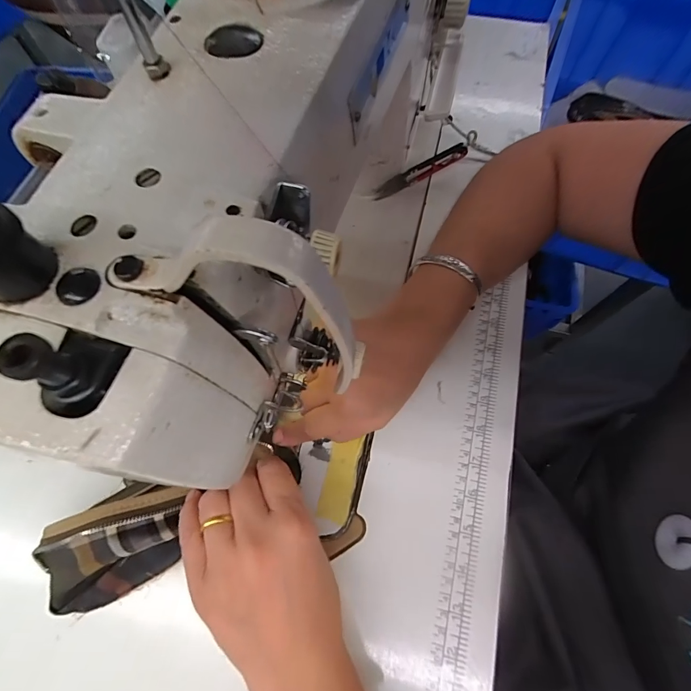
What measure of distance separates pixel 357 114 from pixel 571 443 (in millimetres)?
423

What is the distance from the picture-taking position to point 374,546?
274mm

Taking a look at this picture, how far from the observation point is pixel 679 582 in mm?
220

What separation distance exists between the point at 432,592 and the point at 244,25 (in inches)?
13.25

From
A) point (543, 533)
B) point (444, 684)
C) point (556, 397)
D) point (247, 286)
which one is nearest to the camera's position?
point (247, 286)

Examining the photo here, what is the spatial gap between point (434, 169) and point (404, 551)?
365 mm

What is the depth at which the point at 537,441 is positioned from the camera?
43.2 centimetres

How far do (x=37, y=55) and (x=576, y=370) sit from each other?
5.916ft

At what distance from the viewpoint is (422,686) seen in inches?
9.42

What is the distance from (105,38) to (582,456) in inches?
28.70

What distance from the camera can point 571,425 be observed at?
0.44 meters

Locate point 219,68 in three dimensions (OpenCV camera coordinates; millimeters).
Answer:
(-46, -101, 134)

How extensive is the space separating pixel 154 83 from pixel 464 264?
233mm

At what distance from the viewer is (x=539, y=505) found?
357 mm

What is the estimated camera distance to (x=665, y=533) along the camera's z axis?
0.784ft

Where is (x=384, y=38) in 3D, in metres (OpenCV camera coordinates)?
(0.020, -0.158, 0.190)

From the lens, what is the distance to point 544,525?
1.121 ft

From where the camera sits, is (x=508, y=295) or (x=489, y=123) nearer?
(x=508, y=295)

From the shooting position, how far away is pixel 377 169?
36.5cm

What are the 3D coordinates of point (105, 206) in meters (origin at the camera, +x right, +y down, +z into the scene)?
(-0.071, -0.041, 0.108)

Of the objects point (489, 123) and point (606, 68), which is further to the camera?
point (606, 68)

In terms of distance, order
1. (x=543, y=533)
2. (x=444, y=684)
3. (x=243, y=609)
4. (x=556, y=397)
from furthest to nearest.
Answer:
(x=556, y=397) > (x=543, y=533) > (x=444, y=684) > (x=243, y=609)

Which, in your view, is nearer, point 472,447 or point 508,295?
point 472,447
